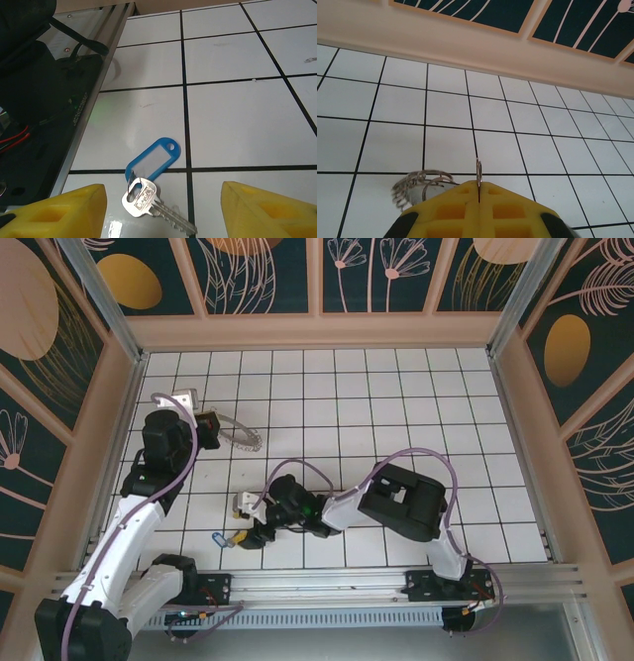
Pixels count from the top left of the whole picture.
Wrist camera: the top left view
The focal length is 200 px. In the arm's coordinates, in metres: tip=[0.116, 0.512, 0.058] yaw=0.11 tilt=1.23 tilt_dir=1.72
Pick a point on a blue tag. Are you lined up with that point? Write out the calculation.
Blue tag: pixel (152, 160)
Spot straight below the gripper: (170, 222)
Offset right in the picture ≈ -0.012 m
Offset up in the picture ≈ 0.047 m
Picture right, in the arm's axes = (cos(yaw), sin(yaw)) = (cos(0.11), sin(0.11)) = (0.994, 0.110)
Picture up, in the arm's axes = (-sin(yaw), cos(yaw)) = (-0.110, 0.994)
Move = offset right * picture right + offset up * picture up = -0.012 * (0.994, 0.110) + 0.047 * (-0.110, 0.994) = (-0.017, 0.045) m
New position = tip + move = (0.116, 0.512) + (-0.017, 0.045) = (0.099, 0.557) m
Distance to move = sqrt((-0.017)^2 + 0.045^2) = 0.048 m
Lined up (within 0.02 m)? 0.048 >= 0.02, so no
